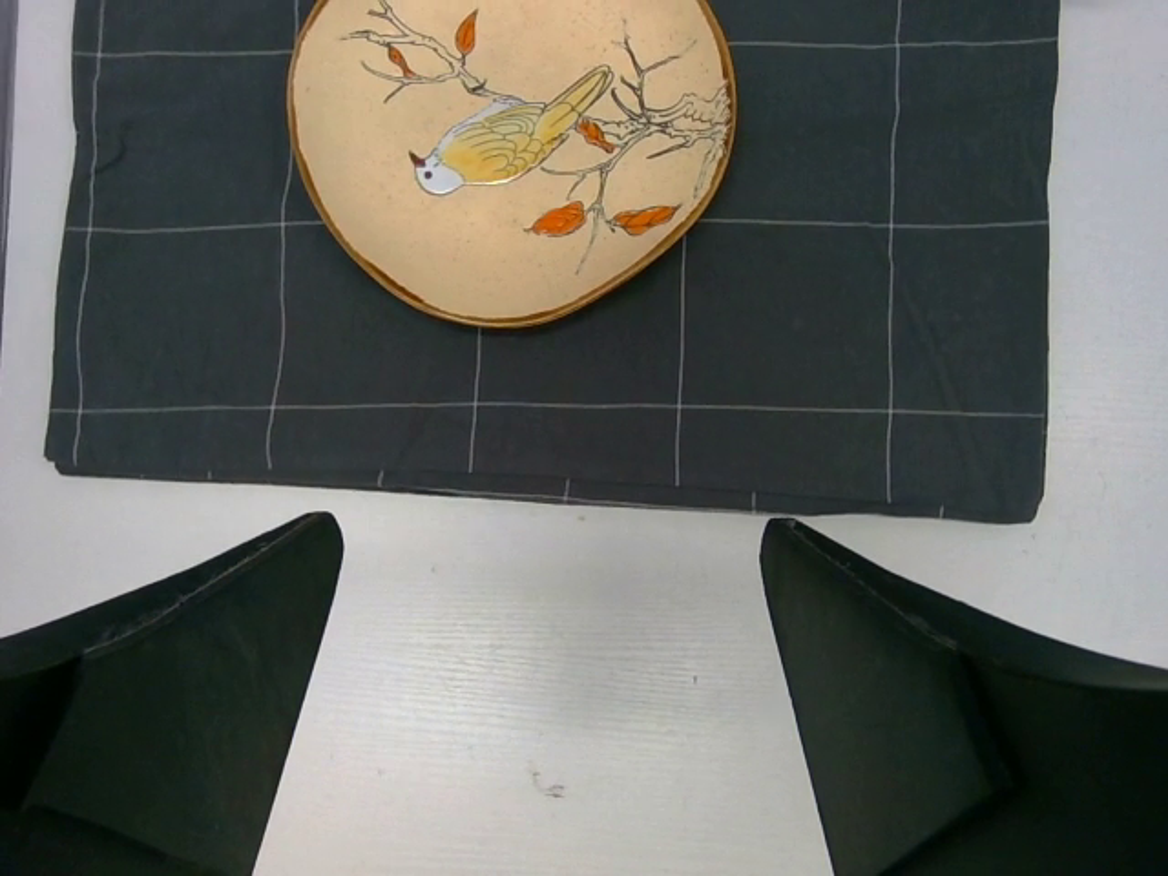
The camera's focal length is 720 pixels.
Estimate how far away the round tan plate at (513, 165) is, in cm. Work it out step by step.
Actual size ≈ 19.2 cm
Edge pixels: (298, 163), (725, 163)
Apparent size = 725 - 298 = 427 px
Distance = focal length · actual size / apparent size = 720 · 19.2 / 427 = 32.4 cm
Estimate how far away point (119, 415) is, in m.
0.34
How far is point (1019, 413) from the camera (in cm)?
32.7
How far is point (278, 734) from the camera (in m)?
0.12
